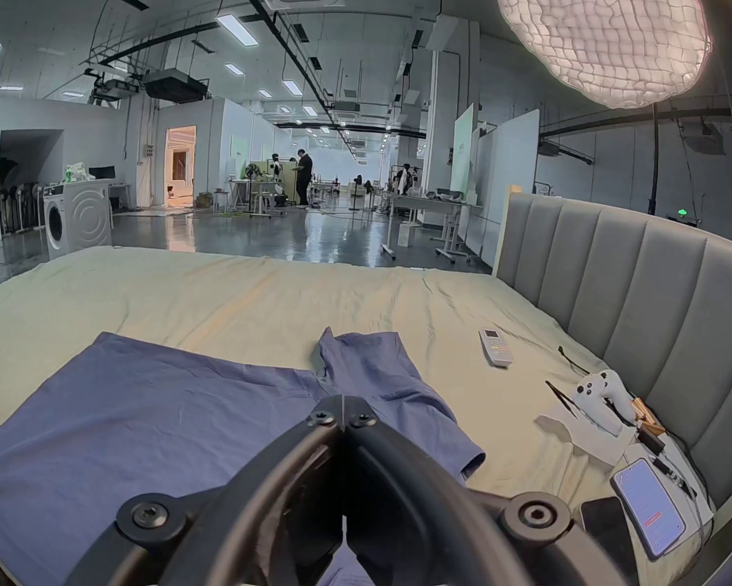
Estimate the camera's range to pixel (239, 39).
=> Its depth is about 3.15 m.
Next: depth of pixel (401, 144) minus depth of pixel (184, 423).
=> Pixel (401, 144) is 6.09 m farther back.
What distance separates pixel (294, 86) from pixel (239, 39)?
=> They're about 2.88 m apart.
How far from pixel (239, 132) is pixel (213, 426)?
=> 7.81 m
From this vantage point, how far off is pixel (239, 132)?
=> Somewhere near 6.02 m.
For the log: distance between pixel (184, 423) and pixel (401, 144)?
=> 7.31 m or so.
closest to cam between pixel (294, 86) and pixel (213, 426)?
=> I'd say pixel (213, 426).
